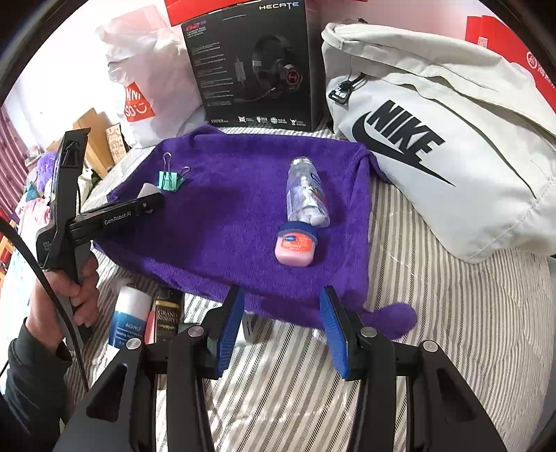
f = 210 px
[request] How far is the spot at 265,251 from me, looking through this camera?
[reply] About 20.1 cm.
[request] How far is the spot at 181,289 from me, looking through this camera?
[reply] About 17.6 cm.
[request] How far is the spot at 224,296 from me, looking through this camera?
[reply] About 14.5 cm.
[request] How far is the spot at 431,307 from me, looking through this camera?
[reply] About 15.3 cm.
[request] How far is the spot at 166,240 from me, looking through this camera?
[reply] About 22.0 cm.
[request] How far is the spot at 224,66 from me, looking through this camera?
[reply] About 25.6 cm.
